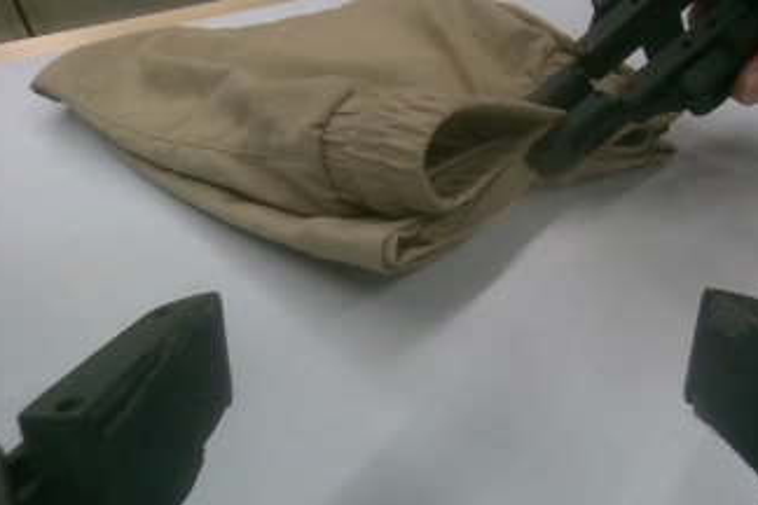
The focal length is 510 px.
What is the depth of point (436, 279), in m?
0.20
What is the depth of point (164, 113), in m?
0.24
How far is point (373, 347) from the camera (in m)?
0.17
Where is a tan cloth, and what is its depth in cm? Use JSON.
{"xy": [340, 125], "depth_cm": 18.5}
